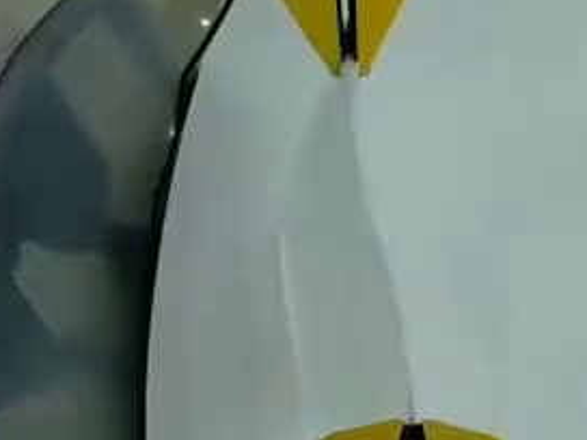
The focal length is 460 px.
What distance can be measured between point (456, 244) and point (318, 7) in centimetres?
32.7

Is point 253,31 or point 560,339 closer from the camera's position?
point 560,339

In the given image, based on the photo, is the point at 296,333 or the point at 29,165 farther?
the point at 296,333

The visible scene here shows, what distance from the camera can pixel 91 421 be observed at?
29.8 cm

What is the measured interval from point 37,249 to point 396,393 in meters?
0.310

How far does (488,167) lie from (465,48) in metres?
0.174

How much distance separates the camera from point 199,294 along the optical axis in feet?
1.243

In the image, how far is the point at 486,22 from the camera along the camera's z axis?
1.803 ft

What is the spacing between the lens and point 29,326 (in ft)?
0.900

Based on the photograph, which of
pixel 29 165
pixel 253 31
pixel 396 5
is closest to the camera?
pixel 396 5

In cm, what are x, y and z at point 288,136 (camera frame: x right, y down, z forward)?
(-0.7, -8.0, 44.2)

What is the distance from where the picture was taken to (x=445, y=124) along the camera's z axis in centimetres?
47.5

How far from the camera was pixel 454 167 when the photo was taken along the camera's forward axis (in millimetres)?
456

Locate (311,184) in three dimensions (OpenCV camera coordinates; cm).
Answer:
(1.7, -3.3, 42.7)

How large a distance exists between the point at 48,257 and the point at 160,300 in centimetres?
10.4

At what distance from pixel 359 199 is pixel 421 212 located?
6.4 centimetres

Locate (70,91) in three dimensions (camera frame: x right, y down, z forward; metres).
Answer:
(-0.186, -0.098, 0.329)

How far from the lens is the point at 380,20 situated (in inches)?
6.08

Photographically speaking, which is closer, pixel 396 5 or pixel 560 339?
pixel 396 5

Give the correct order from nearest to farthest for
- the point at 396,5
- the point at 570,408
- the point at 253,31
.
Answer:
1. the point at 396,5
2. the point at 570,408
3. the point at 253,31

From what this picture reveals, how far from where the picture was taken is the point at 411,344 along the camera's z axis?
15.16 inches

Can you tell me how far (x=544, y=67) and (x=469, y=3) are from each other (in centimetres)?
14.4

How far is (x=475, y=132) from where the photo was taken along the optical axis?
18.75 inches
